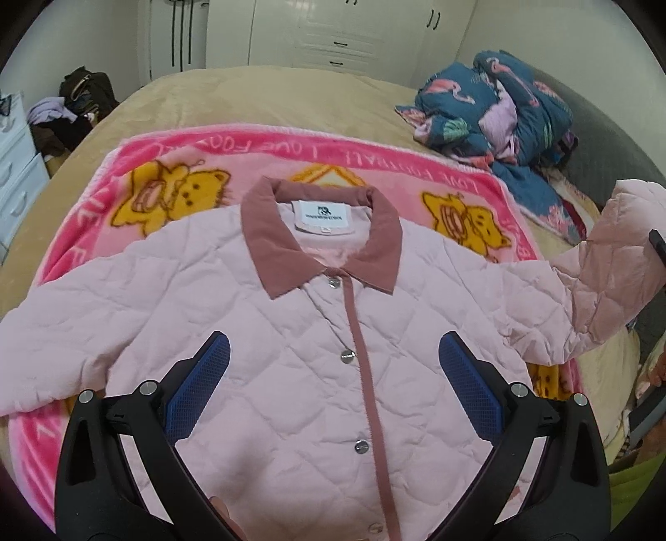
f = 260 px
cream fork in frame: Nope.
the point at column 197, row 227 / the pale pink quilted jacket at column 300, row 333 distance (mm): 194
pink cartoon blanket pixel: column 167, row 167
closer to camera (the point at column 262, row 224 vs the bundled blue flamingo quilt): point at column 262, row 224
